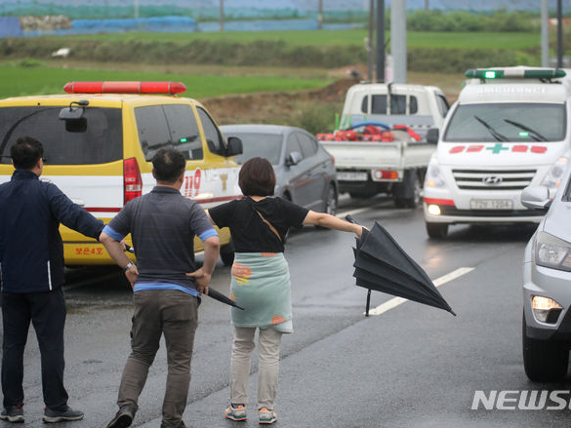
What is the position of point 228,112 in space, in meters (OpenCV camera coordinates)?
(-2.38, -4.27, 48.97)

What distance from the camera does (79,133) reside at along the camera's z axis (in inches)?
453

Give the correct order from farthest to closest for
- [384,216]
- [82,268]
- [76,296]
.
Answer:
[384,216] → [82,268] → [76,296]

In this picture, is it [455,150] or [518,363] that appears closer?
[518,363]

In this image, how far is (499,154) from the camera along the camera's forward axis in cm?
1608

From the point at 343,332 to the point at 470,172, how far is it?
668 centimetres

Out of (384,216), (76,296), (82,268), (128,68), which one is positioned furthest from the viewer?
(128,68)

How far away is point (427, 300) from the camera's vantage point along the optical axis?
7.30 m

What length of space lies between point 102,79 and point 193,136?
39246mm

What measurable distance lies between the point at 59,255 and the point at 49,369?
2.24 feet

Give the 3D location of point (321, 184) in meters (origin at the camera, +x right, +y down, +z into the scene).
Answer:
(0.55, -0.44, 17.68)

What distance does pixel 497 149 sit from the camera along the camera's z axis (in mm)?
16253

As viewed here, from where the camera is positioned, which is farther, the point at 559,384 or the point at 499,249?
the point at 499,249

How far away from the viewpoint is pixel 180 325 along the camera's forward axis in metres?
6.54

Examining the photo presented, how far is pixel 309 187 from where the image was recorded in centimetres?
1718

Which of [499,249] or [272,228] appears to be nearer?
[272,228]

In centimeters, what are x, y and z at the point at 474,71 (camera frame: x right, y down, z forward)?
(286, -215, 1767)

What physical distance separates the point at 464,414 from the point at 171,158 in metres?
2.39

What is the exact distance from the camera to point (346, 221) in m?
7.26

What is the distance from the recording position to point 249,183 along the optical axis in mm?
6923

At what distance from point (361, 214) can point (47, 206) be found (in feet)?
42.4

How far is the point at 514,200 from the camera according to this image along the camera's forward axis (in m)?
15.6

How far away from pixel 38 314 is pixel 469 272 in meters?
7.15
